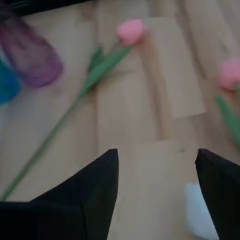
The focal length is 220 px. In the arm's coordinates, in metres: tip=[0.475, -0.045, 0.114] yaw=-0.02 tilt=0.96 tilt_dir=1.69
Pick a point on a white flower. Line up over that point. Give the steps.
White flower: pixel (197, 213)
Spot straight below the gripper: (174, 208)
Gap right in the image ≈ 0.021 m
Gap up in the image ≈ -0.005 m
Image right, in the arm's axes = (cos(yaw), sin(yaw)) = (cos(-0.02), sin(-0.02)) = (1.000, -0.020)
Image up, in the arm's axes = (-sin(yaw), cos(yaw)) = (0.020, 1.000)
Move = gap right × image right + gap up × image up = 0.021 × (1.000, -0.020) + (-0.005) × (0.020, 1.000) = (0.021, -0.005) m
New position = tip + move = (0.475, -0.045) + (0.021, -0.005) = (0.496, -0.050) m
Distance to move = √(0.021² + (-0.005)²) = 0.022 m
Lined up already (within 0.02 m)? 0.022 ≥ 0.02, so no
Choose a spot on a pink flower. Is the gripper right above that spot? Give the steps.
Pink flower: pixel (234, 72)
Spot straight below the gripper: (174, 208)
Gap right in the image ≈ 0.082 m
Gap up in the image ≈ 0.139 m
Image right, in the arm's axes = (cos(yaw), sin(yaw)) = (cos(-0.02), sin(-0.02)) = (1.000, -0.020)
Image up, in the arm's axes = (-sin(yaw), cos(yaw)) = (0.020, 1.000)
Move = gap right × image right + gap up × image up = 0.082 × (1.000, -0.020) + 0.139 × (0.020, 1.000) = (0.085, 0.137) m
New position = tip + move = (0.475, -0.045) + (0.085, 0.137) = (0.560, 0.092) m
Distance to move = √(0.085² + 0.137²) = 0.161 m
Lined up (within 0.02 m)? 0.161 ≥ 0.02, so no
